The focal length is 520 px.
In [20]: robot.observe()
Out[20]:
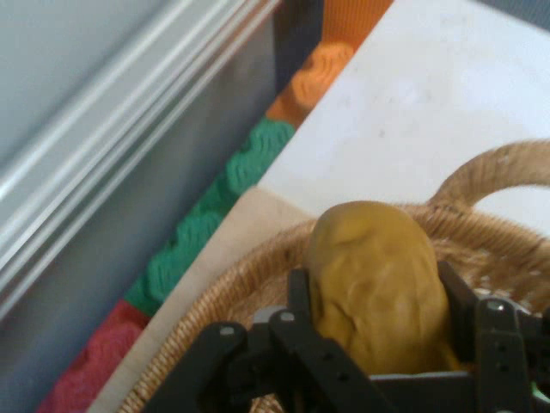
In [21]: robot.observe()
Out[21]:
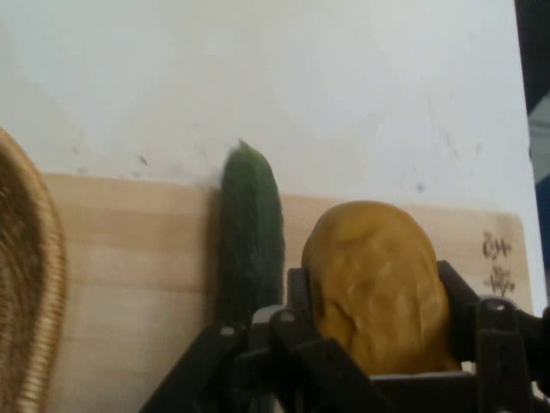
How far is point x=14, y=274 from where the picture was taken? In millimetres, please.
about 250 mm
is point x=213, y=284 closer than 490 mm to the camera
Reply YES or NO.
YES
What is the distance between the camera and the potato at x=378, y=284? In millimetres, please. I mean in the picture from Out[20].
about 154 mm
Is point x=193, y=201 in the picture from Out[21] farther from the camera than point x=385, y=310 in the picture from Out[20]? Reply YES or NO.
YES
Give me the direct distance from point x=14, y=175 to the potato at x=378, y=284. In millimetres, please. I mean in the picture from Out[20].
about 366 mm
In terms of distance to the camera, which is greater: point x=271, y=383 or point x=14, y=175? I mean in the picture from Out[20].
point x=14, y=175
